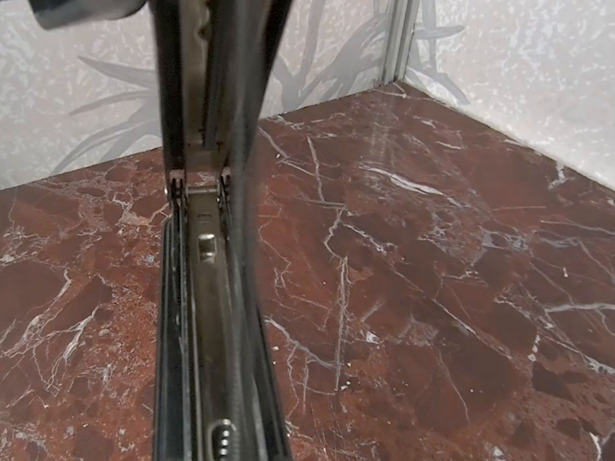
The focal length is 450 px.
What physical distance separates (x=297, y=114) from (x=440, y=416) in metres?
0.454

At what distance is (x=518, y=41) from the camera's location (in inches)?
25.74

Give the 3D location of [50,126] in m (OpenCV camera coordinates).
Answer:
(-0.348, -0.132, 0.557)

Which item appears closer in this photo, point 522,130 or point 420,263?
point 420,263

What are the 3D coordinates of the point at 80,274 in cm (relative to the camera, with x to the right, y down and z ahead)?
(-22.2, 4.1, 40.9)

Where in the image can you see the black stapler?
(206, 304)

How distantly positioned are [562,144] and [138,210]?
54.3 cm

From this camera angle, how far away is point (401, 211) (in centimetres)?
52.1

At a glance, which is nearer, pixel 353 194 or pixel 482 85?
pixel 353 194

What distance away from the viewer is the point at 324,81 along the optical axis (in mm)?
775

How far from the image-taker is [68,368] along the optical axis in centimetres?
33.5

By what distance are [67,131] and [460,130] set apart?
1.775ft

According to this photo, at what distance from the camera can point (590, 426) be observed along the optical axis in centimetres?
35.4

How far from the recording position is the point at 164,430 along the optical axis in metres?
0.080

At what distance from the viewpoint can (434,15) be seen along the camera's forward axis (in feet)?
2.440

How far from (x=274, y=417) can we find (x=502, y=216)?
48.3 centimetres

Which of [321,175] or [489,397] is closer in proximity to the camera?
[489,397]

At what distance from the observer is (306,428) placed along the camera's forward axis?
1.067 feet
